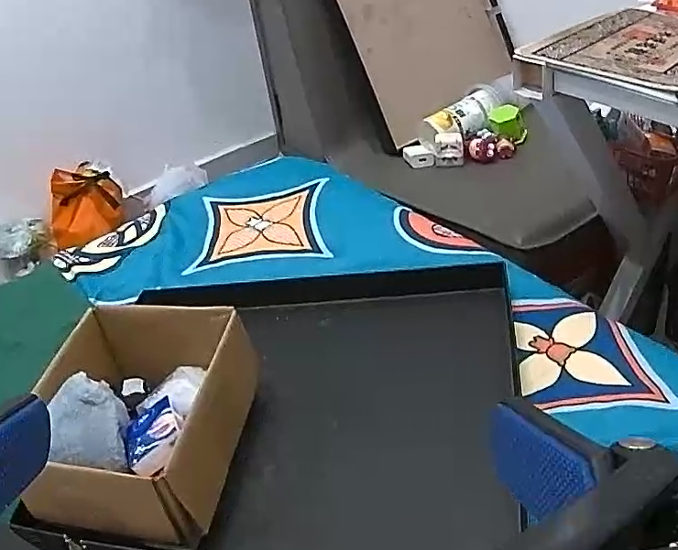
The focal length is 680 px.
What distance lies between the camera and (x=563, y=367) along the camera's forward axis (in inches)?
21.95

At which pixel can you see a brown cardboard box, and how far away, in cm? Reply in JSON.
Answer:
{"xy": [198, 411], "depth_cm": 46.1}

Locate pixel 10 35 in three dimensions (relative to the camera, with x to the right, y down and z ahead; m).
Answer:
(-0.784, -0.577, 1.438)

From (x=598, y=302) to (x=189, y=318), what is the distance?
0.611 m

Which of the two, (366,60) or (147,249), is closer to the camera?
(147,249)

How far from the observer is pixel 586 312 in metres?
0.604

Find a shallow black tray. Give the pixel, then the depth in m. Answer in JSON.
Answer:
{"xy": [386, 402], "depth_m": 0.561}

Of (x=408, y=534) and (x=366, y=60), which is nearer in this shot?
(x=408, y=534)

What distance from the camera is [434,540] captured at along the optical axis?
1.462 ft

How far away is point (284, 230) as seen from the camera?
2.678 feet

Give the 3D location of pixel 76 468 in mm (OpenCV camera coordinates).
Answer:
(-172, 132, 421)

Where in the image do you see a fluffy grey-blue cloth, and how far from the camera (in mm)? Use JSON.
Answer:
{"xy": [85, 425], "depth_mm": 471}

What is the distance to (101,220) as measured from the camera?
5.027 feet

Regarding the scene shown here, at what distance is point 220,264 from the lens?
0.780 meters

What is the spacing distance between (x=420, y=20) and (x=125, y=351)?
733 millimetres

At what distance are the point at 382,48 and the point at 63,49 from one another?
937 millimetres

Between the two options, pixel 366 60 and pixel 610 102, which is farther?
pixel 366 60

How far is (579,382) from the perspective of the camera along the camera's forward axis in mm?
543

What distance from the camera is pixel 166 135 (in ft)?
5.855

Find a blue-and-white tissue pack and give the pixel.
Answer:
[157,434]

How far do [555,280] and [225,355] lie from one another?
1.500 feet
